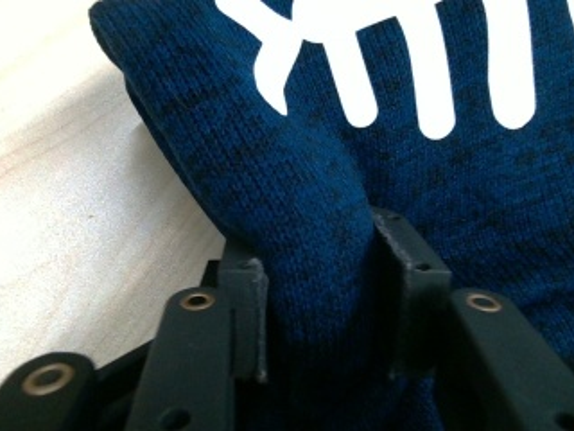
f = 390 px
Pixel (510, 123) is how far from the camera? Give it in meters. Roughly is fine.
0.11 meters
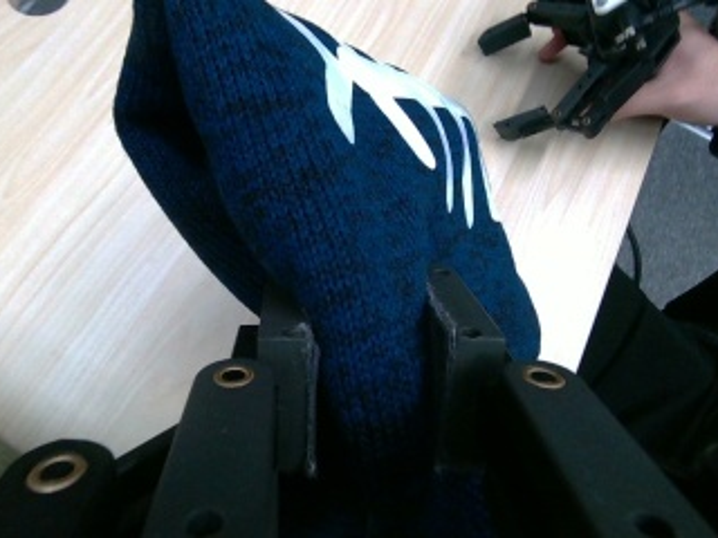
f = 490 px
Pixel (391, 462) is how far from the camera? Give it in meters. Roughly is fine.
0.09 meters
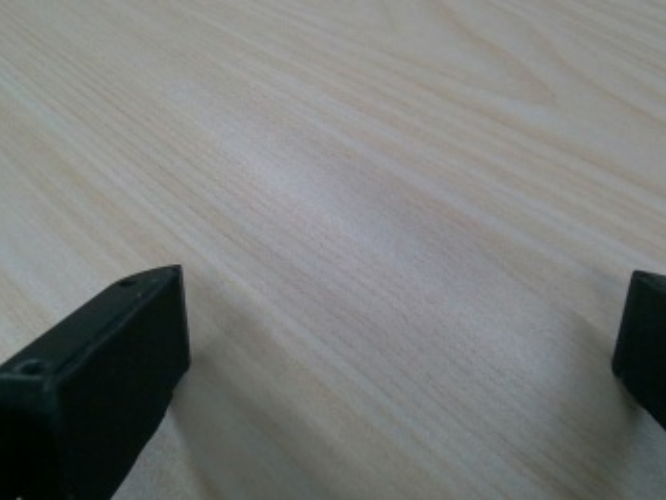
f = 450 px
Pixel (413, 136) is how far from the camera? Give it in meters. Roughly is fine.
0.13 meters
